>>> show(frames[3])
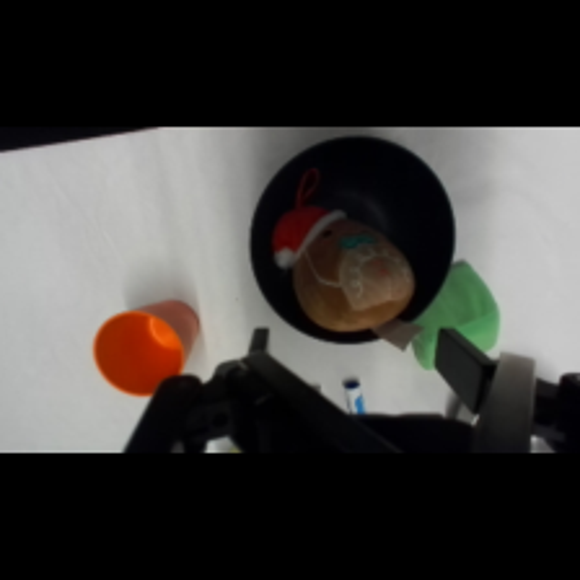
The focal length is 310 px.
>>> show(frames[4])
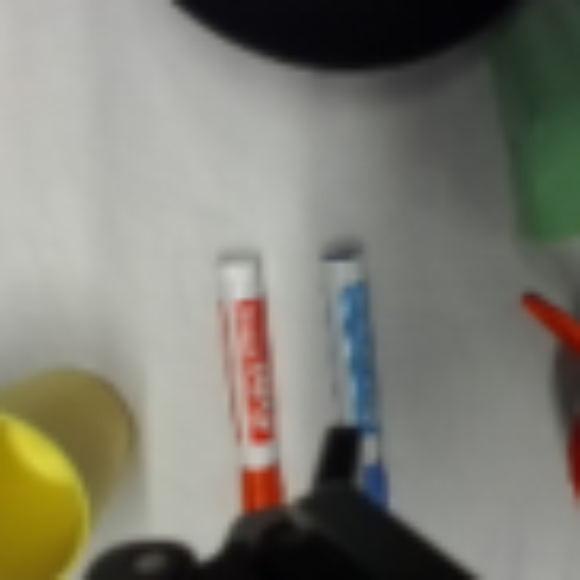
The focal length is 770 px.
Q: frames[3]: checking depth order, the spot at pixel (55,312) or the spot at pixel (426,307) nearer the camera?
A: The spot at pixel (426,307).
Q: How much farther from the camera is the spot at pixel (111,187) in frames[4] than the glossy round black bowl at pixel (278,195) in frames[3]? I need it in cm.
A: 8.0 centimeters.
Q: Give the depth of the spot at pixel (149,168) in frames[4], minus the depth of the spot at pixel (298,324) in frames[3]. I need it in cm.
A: 6.6 centimeters.
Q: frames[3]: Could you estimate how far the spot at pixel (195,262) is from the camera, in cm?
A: 32.8 centimeters.
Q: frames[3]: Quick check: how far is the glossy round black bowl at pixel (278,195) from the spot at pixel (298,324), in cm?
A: 11.4 centimeters.
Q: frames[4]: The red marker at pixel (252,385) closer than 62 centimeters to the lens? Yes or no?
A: Yes.
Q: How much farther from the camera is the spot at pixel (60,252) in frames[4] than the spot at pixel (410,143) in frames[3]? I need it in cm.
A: 5.5 centimeters.
